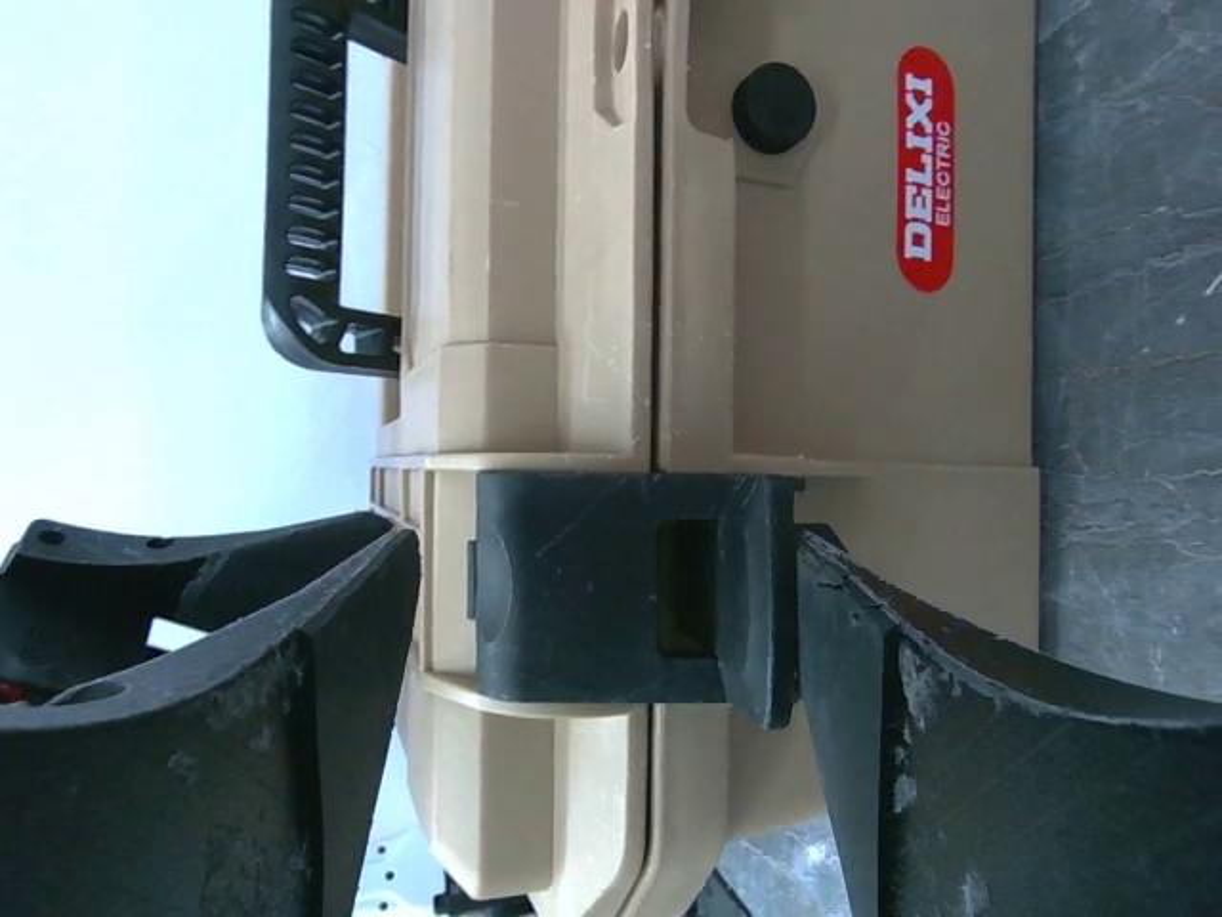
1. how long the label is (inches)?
3.1 inches.
